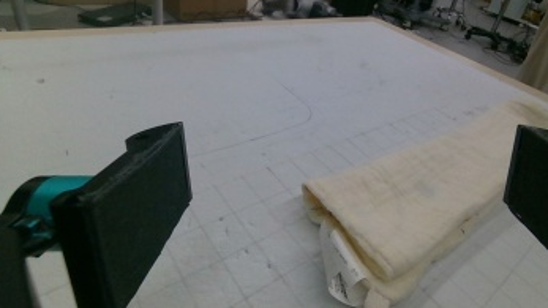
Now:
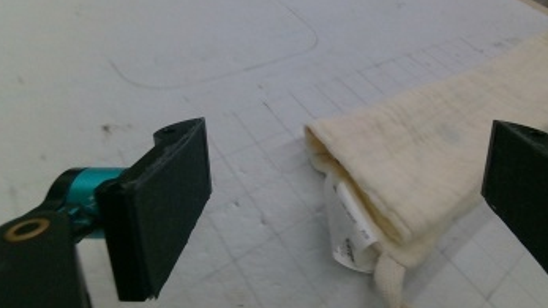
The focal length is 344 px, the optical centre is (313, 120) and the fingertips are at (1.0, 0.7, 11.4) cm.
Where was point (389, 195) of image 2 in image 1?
[374, 239]
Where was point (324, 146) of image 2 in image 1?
[318, 200]
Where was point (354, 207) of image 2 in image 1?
[345, 250]
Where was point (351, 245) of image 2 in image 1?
[343, 283]
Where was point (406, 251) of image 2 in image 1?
[390, 287]
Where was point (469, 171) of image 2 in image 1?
[443, 219]
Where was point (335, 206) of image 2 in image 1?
[329, 249]
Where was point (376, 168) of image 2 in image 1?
[363, 217]
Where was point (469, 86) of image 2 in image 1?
[442, 148]
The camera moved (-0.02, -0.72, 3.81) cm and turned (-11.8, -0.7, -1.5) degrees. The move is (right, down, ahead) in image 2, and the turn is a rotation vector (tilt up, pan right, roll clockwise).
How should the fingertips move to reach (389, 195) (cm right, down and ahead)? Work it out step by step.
In image 1: (374, 239)
Lens distortion: small
Without the rotation = (374, 239) rotated by (11.8, 0.7, 1.5) degrees = (373, 166)
Parallax in y = 166 - 195 = -29 px
Pixels from centre = 166 - 120 = 46 px
Depth = (focal length * move down - pixels from centre * move ahead) / parallax = (344 * (-0.72) - 46 * 3.81) / (-29) = (-247.68 - 175.26) / (-29) = -422.94 / (-29) = 14.6 cm
Right of the camera = (x - centre x) * depth / focal length = (389 - 313) * 14.6 / 344 = 3.2 cm
Down from the camera = (y - centre y) * depth / focal length = (195 - 120) * 14.6 / 344 = 3.2 cm
From the fingertips = (right, down, depth) - fingertips = (3.2, 3.2, 14.6) - (1.0, 0.7, 11.4) = (2.2, 2.5, 3.2) cm
Between the fingers? no
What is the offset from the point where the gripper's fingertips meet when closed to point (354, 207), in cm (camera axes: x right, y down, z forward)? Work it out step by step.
In image 1: (345, 250)
Lens distortion: small
Without the rotation = (345, 250) rotated by (11.8, 0.7, 1.5) degrees = (345, 175)
Parallax in y = 175 - 207 = -32 px
Pixels from centre = 175 - 120 = 55 px
Depth = (focal length * move down - pixels from centre * move ahead) / parallax = (344 * (-0.72) - 55 * 3.81) / (-32) = (-247.68 - 209.55) / (-32) = -457.23 / (-32) = 14.3 cm
Right of the camera = (x - centre x) * depth / focal length = (354 - 313) * 14.3 / 344 = 1.7 cm
Down from the camera = (y - centre y) * depth / focal length = (207 - 120) * 14.3 / 344 = 3.6 cm
From the fingertips = (right, down, depth) - fingertips = (1.7, 3.6, 14.3) - (1.0, 0.7, 11.4) = (0.7, 2.9, 2.9) cm
Between the fingers? no
